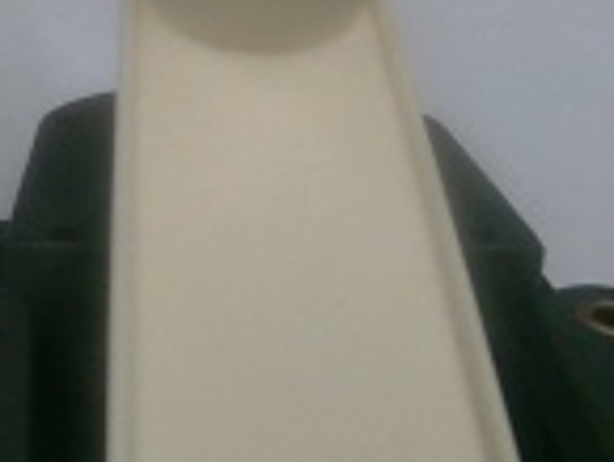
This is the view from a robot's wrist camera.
Report the depth value at the surface at [19, 31].
Answer:
About 21.7 cm.
Is it the surface at [531, 332] or the surface at [61, 86] that's closer to the camera?
Answer:
The surface at [531, 332], I think.
how far is the surface at [561, 383] from the surface at [61, 86] in real life
Answer:
Estimated: 16.2 cm.
distance from the surface at [421, 315] to the surface at [19, 31]?
Answer:
16.9 cm or so.
